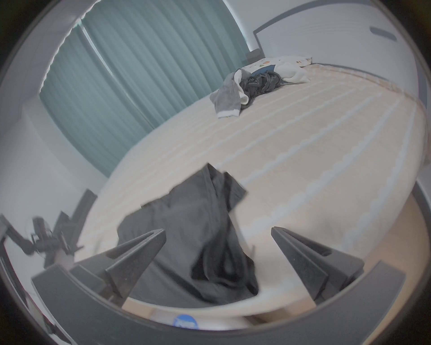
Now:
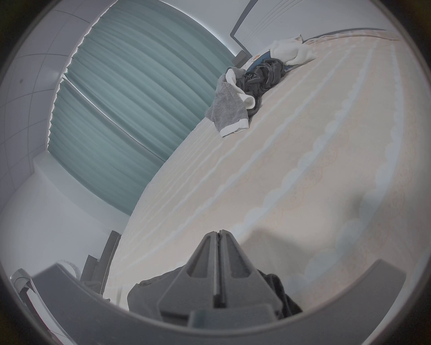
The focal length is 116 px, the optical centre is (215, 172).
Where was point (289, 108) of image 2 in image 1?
[266, 112]
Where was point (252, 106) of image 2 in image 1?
[245, 103]
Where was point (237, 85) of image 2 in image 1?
[240, 84]
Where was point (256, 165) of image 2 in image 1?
[236, 137]
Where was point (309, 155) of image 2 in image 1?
[263, 136]
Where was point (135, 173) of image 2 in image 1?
[121, 133]
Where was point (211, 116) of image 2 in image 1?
[214, 99]
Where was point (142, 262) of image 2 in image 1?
[135, 198]
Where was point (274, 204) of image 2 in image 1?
[240, 153]
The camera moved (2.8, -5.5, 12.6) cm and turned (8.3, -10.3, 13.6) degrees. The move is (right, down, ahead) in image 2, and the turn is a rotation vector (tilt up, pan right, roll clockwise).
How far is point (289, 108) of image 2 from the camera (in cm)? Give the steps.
Match in image 1: (266, 112)
Lens distortion: too large to triangulate
Depth ≈ 18.0 cm
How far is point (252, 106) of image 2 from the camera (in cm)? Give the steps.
Match in image 1: (245, 103)
Lens distortion: too large to triangulate
Depth ≈ 26.6 cm
